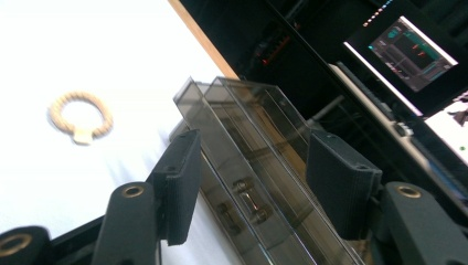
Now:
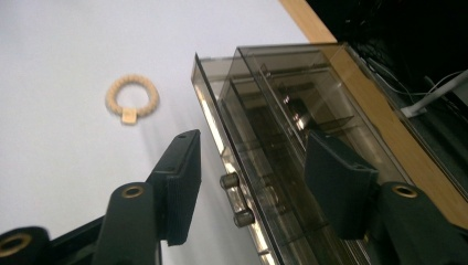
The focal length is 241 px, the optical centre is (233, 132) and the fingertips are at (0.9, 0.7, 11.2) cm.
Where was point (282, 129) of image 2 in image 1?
[257, 146]
